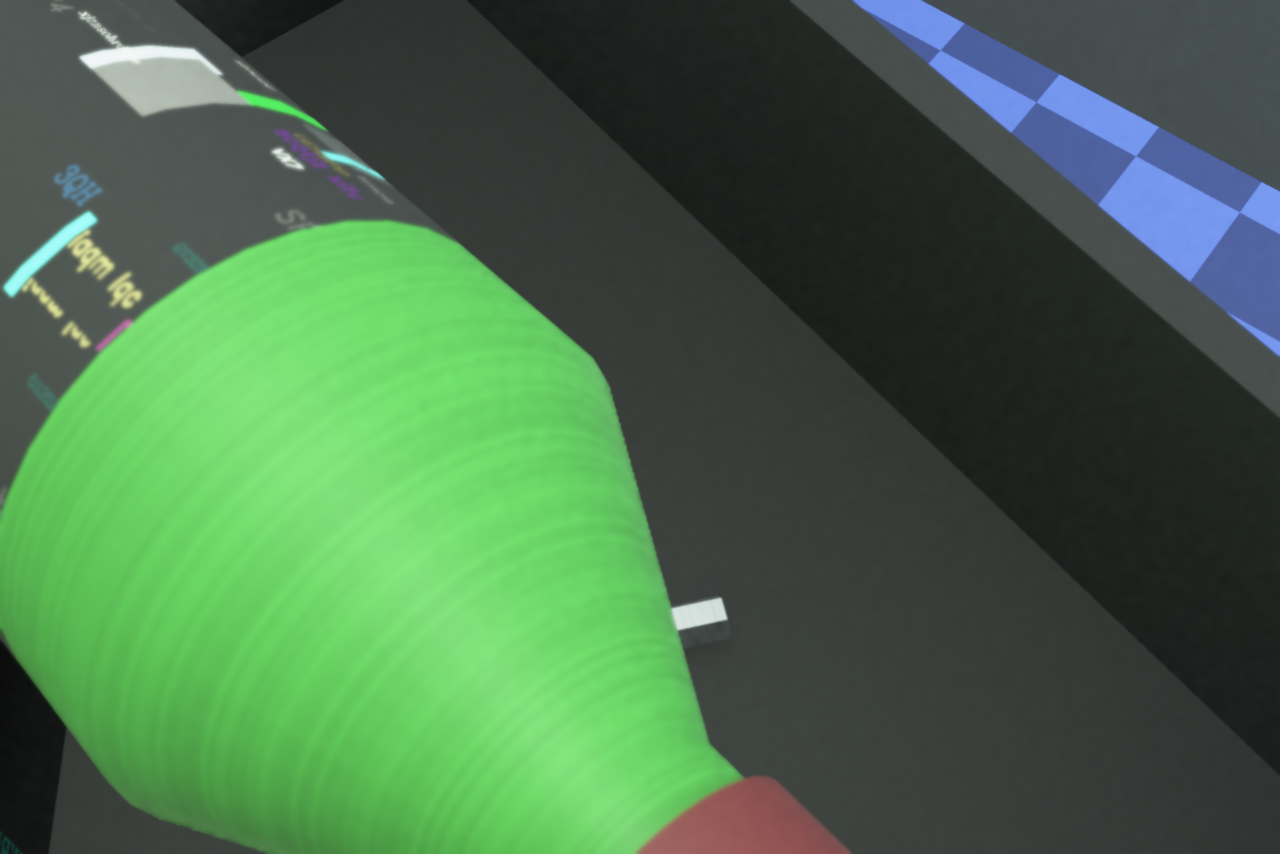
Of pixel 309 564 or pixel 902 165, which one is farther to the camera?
pixel 902 165

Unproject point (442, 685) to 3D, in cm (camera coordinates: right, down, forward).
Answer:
(-1.8, 2.4, 15.8)

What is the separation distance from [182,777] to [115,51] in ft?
0.282

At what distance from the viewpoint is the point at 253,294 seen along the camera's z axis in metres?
0.171

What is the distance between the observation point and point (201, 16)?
33.4 centimetres

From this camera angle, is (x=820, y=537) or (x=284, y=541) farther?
(x=820, y=537)

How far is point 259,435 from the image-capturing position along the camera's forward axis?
6.31 inches

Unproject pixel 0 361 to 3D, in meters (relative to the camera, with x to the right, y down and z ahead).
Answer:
(-0.066, -0.007, 0.175)

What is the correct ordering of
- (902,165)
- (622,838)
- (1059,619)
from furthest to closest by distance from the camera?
(1059,619) > (902,165) > (622,838)

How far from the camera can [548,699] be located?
160 millimetres

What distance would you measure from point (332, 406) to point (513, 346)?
0.022 metres

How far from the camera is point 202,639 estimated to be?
6.32 inches

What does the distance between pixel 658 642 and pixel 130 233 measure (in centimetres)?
6.9

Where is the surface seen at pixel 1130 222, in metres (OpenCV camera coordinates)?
(0.097, -0.040, 0.336)

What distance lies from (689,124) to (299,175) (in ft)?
0.443

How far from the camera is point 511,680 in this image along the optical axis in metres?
0.159

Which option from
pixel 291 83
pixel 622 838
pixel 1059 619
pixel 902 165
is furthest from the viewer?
pixel 291 83

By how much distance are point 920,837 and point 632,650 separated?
0.396 ft

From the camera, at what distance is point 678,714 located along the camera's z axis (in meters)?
0.167

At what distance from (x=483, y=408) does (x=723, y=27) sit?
0.134 metres

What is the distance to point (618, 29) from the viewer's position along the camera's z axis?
0.312 meters

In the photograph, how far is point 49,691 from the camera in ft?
0.580

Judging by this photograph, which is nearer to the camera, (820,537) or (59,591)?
(59,591)
